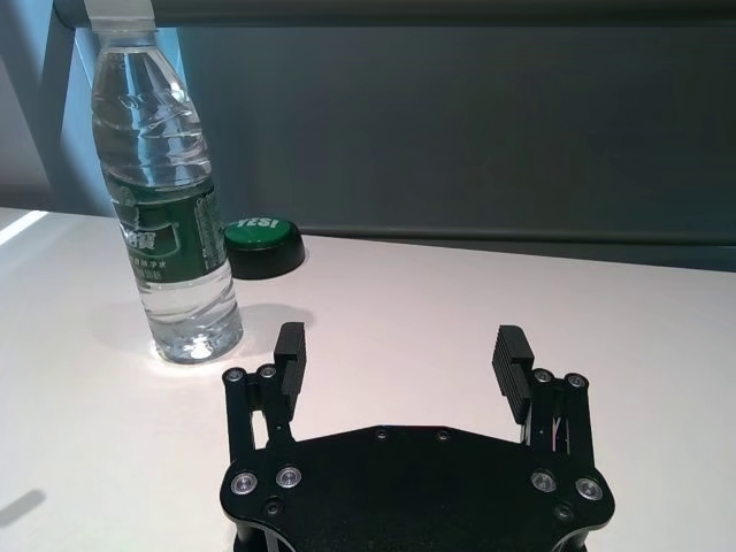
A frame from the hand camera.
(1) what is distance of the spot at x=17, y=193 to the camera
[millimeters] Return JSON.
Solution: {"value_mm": 613}
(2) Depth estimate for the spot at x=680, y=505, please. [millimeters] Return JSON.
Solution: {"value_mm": 224}
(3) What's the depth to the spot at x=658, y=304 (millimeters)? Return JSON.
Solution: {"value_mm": 380}
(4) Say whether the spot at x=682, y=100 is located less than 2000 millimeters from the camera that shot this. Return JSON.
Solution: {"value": true}
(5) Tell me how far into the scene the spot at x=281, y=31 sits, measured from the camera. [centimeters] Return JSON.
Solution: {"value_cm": 82.4}
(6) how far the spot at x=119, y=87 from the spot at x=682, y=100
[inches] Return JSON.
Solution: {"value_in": 36.8}
